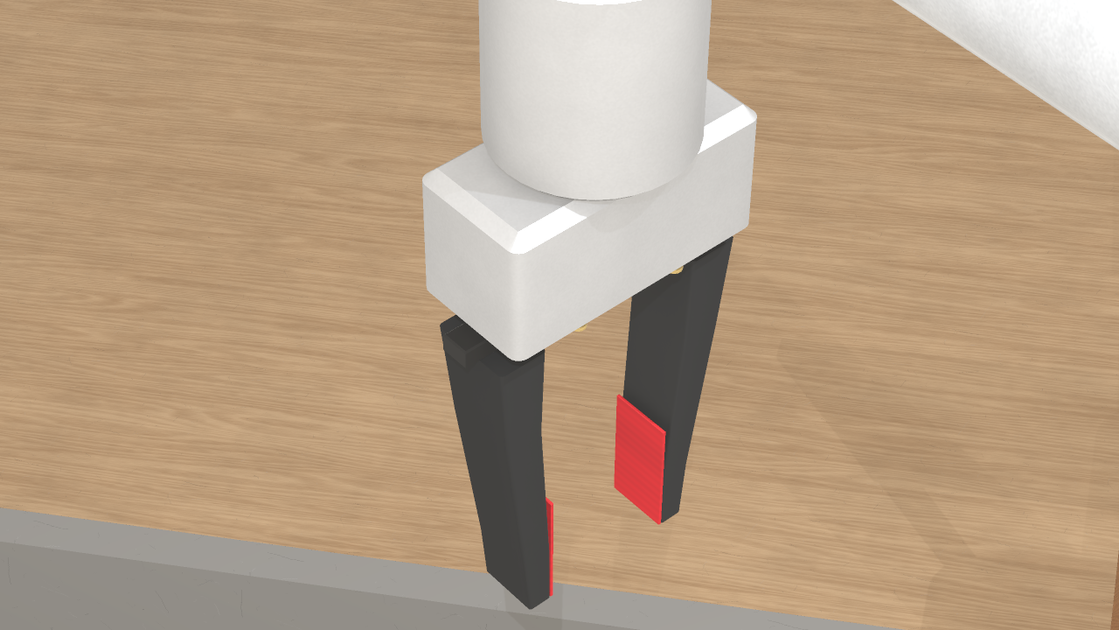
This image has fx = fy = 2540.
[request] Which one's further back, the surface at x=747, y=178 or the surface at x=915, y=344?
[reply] The surface at x=915, y=344.
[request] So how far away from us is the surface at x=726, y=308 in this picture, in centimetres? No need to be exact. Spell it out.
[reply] Two hundred seventy-six centimetres.
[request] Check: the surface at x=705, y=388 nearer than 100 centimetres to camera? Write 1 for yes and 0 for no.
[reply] 0
